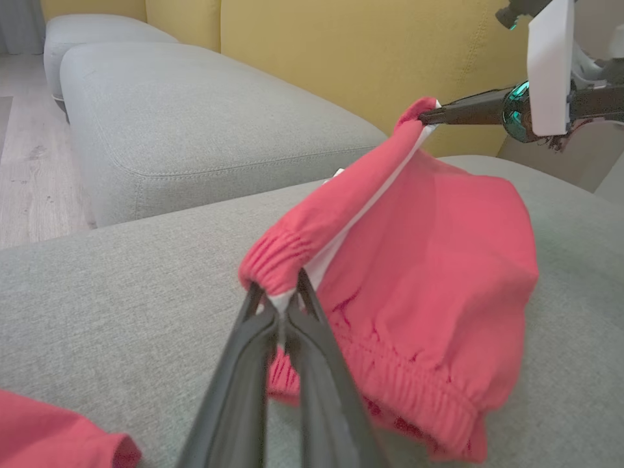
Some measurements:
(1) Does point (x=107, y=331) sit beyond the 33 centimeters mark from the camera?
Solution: no
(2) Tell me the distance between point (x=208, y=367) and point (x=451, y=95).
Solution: approximately 67.3 centimeters
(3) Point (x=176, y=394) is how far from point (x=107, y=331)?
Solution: approximately 5.7 centimeters
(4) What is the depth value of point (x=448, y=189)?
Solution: approximately 28.6 centimeters
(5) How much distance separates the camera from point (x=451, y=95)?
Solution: approximately 64.5 centimeters
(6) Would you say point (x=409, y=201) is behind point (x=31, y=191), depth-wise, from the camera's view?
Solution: no
